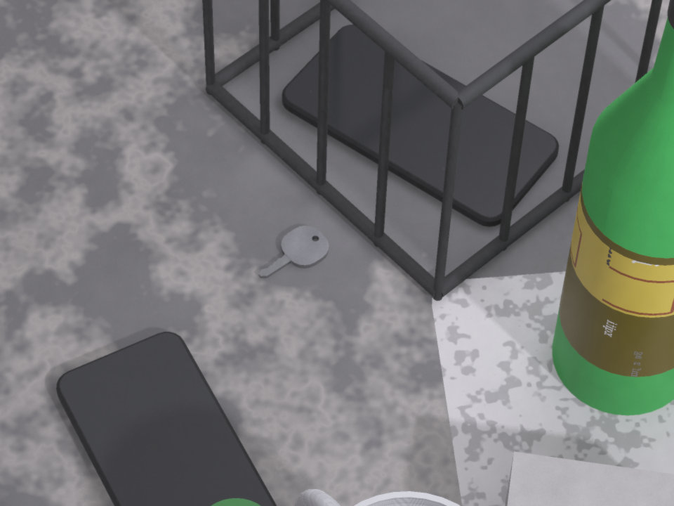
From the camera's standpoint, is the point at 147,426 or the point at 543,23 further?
the point at 543,23

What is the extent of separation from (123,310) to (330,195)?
134mm

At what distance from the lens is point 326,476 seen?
3.918ft

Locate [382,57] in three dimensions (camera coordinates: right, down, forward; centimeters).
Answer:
(2.7, -11.4, 134.1)

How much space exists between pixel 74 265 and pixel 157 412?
0.364 feet

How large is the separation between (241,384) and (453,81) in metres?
0.234

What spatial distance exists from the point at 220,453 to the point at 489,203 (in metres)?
0.218

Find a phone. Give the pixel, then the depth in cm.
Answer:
(420, 128), 131.3 cm

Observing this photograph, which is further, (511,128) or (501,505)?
(511,128)

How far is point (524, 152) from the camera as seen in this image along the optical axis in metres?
1.304

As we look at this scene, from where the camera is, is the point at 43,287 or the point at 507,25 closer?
the point at 43,287

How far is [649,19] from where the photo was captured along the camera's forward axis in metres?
1.218

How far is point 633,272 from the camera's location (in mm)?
1108

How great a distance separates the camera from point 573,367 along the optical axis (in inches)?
47.50

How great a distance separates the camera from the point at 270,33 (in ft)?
4.408

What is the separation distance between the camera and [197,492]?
117.8 cm

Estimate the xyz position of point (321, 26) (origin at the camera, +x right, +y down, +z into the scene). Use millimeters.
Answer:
(-8, -116, 1174)

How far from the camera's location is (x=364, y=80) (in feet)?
4.369
